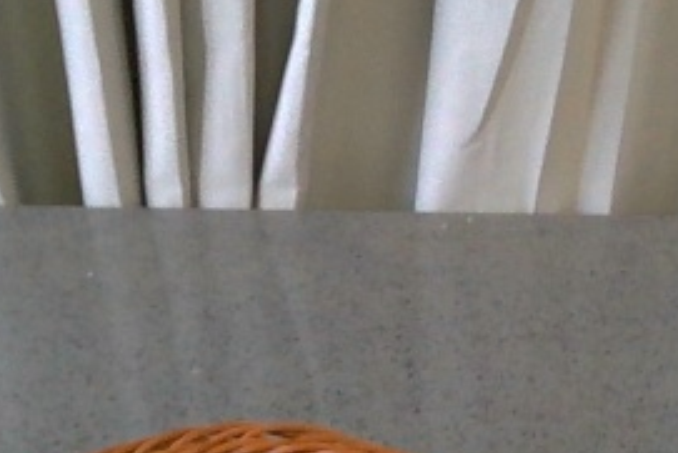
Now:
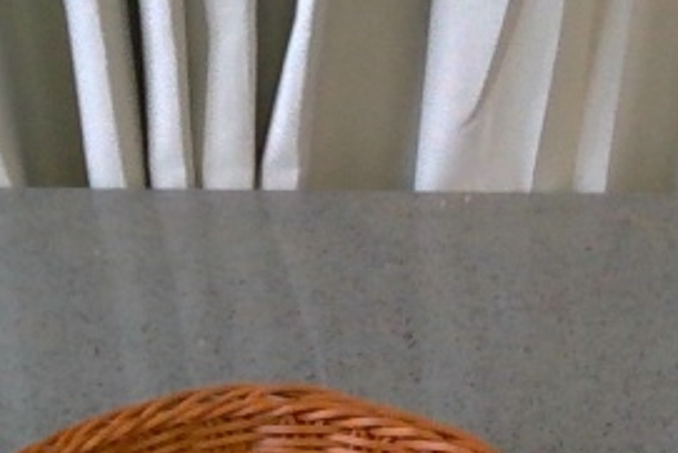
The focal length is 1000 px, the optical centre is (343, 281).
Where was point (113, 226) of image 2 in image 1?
[108, 247]
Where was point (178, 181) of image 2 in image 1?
[175, 200]
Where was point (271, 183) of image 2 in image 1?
[269, 203]
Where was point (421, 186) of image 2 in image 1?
[422, 207]
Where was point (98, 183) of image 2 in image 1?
[93, 202]
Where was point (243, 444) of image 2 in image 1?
out of view
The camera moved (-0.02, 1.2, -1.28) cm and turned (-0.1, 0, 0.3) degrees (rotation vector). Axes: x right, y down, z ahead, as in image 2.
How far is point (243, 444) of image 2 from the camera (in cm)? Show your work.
In image 1: out of view, so can't triangulate
Depth by eye ≈ 37.3 cm
